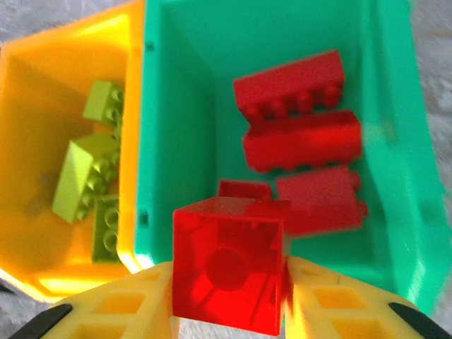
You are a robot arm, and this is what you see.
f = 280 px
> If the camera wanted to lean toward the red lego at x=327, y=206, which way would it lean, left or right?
Right.
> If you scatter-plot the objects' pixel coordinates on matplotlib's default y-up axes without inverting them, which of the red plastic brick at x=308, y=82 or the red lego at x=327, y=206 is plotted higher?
The red lego.
